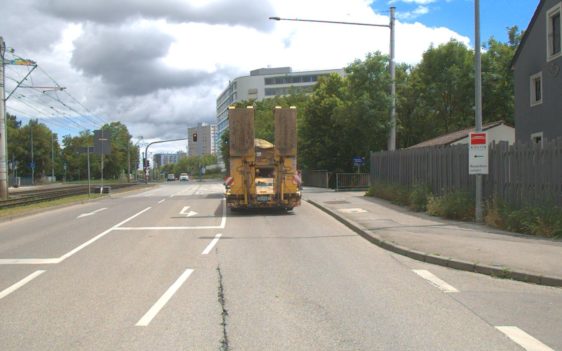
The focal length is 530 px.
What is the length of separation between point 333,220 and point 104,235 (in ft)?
21.4

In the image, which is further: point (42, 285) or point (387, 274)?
point (387, 274)

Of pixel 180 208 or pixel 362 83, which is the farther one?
pixel 362 83

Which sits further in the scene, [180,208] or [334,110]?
[334,110]

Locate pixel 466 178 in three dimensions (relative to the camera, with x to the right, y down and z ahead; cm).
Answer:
(497, 7, 1408)

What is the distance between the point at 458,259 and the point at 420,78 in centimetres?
2834

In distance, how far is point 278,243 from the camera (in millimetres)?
11014

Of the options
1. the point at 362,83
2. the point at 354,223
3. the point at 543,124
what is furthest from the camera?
the point at 362,83

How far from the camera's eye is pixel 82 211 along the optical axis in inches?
802

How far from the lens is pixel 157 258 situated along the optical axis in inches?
365

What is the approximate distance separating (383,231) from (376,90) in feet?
72.2

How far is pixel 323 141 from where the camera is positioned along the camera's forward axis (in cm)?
4136

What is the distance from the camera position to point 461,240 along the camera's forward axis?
10.3 metres

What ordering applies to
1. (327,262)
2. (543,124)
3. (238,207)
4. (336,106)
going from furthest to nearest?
(336,106) > (543,124) > (238,207) > (327,262)

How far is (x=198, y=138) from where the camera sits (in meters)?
70.5

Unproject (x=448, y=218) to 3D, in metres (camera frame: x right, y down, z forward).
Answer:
(4.41, 1.07, 13.85)

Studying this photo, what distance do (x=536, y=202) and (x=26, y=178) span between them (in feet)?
268

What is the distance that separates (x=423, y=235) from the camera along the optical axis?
36.2 ft

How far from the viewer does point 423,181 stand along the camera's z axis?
1657 cm

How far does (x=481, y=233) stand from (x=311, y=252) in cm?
381

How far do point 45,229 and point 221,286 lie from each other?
8.70 meters

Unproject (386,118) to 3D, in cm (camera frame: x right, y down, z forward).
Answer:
(678, -346, 3367)

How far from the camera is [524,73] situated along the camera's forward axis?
25490 mm
